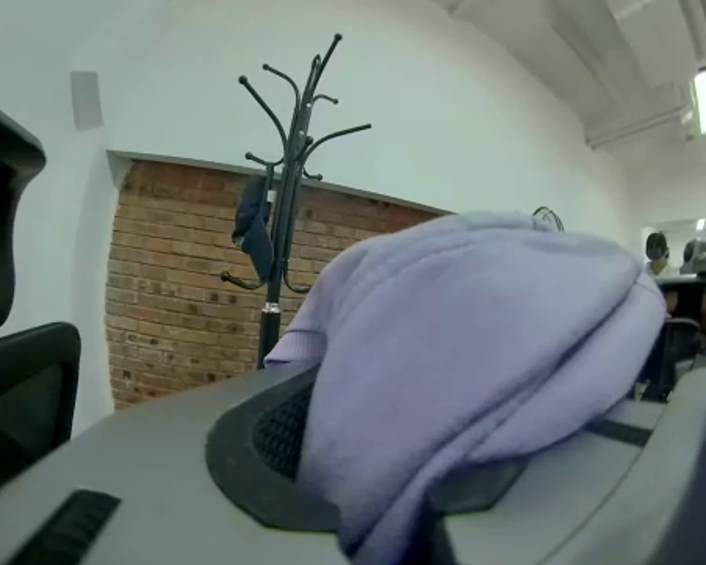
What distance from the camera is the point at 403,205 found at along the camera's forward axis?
3.691 ft

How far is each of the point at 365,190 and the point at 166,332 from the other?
102.0 cm

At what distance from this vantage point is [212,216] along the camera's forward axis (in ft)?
2.831

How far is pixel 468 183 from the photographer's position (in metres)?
1.076

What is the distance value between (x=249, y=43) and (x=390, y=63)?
2.290ft

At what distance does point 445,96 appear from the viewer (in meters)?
0.994

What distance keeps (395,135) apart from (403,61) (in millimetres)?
490

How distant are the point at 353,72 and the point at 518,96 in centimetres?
137.7

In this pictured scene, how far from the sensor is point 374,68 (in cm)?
85.8

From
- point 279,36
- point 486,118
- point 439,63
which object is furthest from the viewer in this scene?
point 486,118

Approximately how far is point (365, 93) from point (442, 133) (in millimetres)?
442

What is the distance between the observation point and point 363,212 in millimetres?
1072

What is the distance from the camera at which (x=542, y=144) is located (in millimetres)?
1304

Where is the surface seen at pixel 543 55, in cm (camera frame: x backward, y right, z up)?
(-111.0, 169.1, 188.7)

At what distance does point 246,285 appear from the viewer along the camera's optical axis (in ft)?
1.700

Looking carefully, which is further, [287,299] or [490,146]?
[490,146]

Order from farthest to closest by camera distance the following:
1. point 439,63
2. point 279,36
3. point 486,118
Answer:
point 486,118, point 439,63, point 279,36

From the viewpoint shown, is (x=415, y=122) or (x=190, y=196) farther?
(x=415, y=122)

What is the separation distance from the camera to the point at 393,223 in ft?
3.694

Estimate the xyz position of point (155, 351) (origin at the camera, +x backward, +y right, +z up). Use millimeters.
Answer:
(-828, -820, -318)

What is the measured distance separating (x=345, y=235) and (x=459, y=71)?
1265 mm

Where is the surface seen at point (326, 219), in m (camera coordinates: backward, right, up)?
(-1.018, -0.120, 0.277)

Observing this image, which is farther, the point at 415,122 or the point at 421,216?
the point at 421,216
